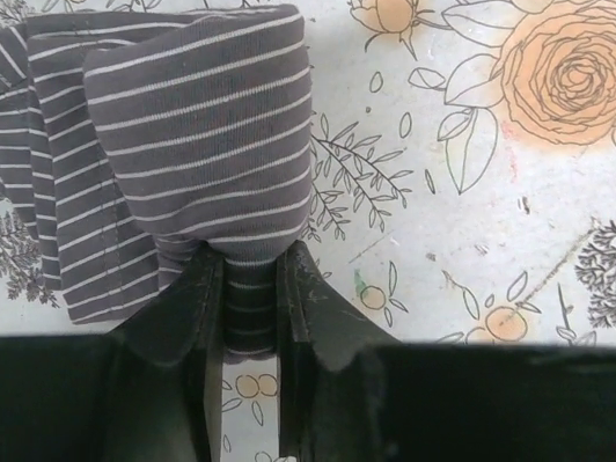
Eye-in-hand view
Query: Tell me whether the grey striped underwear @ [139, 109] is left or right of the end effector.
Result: left
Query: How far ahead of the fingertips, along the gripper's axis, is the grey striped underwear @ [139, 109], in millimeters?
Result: approx. 5 mm
